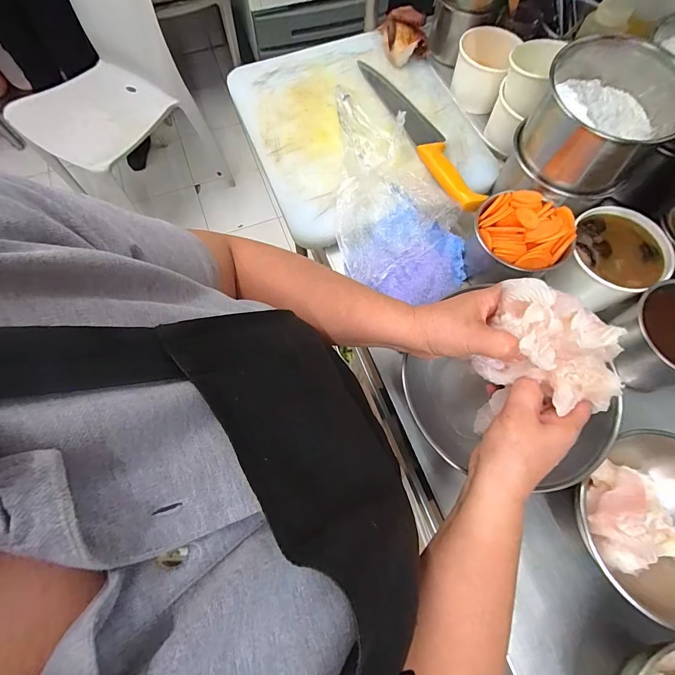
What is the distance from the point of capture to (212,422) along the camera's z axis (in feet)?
0.568

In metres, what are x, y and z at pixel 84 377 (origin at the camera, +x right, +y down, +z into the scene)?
(-0.097, 0.015, 0.139)

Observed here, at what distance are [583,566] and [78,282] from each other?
1.716ft

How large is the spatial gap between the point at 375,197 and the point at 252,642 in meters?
0.512

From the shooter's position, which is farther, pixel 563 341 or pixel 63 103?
pixel 63 103

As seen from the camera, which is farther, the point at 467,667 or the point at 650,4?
the point at 650,4

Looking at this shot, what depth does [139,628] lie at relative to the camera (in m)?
0.123

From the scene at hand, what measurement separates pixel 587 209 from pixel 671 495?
0.346 meters

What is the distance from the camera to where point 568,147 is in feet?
1.403

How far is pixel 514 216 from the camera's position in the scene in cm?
43.7

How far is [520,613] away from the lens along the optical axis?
1.261 ft

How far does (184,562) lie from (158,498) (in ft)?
0.086

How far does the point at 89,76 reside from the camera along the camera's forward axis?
49.34 inches

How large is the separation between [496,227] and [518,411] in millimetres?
238

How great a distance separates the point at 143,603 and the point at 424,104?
73.3 centimetres

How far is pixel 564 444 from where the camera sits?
300 millimetres

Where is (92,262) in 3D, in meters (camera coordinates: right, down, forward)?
(-0.106, -0.032, 0.156)

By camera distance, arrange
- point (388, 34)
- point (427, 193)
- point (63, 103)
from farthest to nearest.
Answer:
point (63, 103), point (388, 34), point (427, 193)

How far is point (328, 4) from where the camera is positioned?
1468 mm

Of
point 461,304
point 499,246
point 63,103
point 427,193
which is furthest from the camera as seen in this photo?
point 63,103

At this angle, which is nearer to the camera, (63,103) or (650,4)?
(650,4)

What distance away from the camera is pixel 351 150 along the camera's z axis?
21.97 inches

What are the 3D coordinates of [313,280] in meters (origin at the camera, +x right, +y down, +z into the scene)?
(-0.023, -0.053, 0.339)
